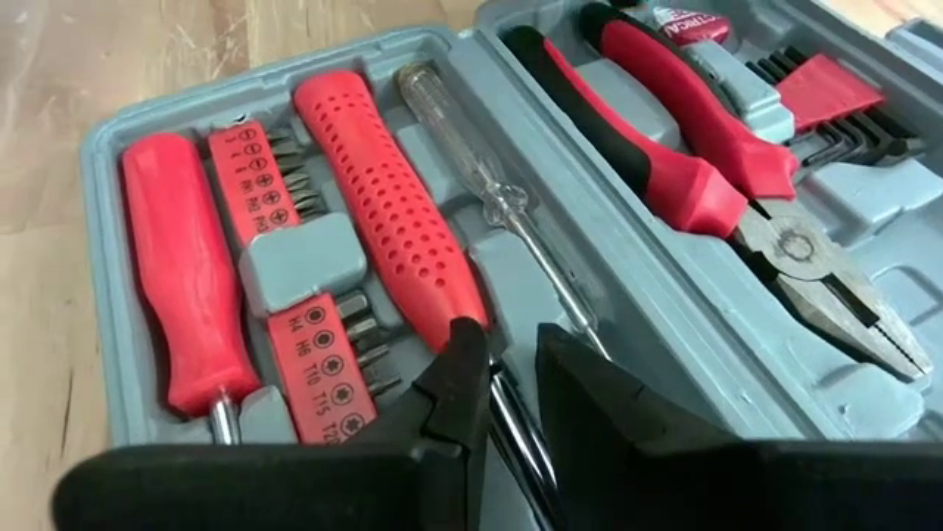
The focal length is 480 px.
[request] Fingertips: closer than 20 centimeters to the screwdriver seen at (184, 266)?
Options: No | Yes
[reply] Yes
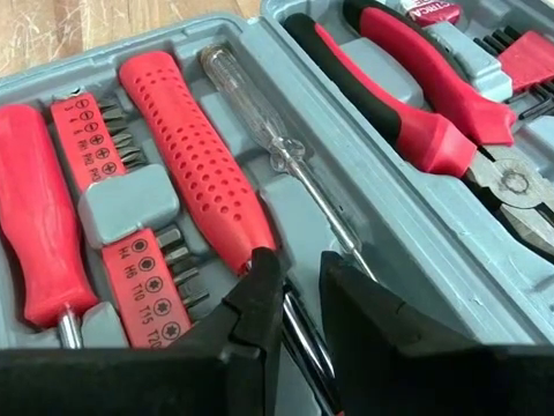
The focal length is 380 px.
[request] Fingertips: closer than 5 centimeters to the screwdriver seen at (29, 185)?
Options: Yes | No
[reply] No
